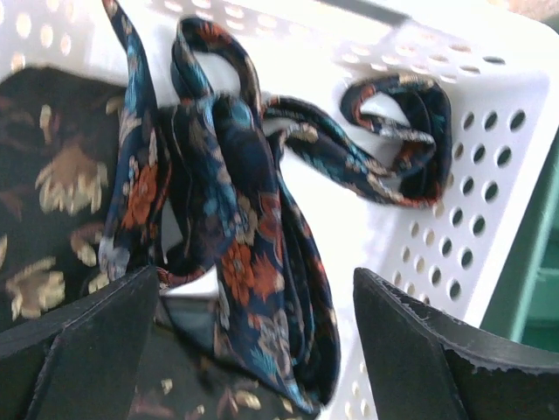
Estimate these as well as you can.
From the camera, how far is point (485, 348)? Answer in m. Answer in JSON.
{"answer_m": 0.07}
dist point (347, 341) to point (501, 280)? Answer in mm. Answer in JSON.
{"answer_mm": 111}
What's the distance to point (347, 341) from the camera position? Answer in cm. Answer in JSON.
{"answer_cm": 24}
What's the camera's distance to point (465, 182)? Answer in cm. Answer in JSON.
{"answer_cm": 18}
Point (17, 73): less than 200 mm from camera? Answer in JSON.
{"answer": true}
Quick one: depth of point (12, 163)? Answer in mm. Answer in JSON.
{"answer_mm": 131}
